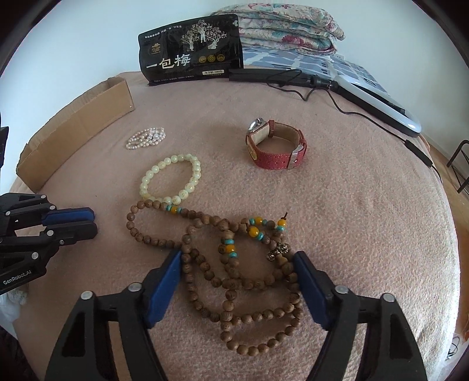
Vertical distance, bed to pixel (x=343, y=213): 0.0 in.
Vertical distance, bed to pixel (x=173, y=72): 1.0 in.
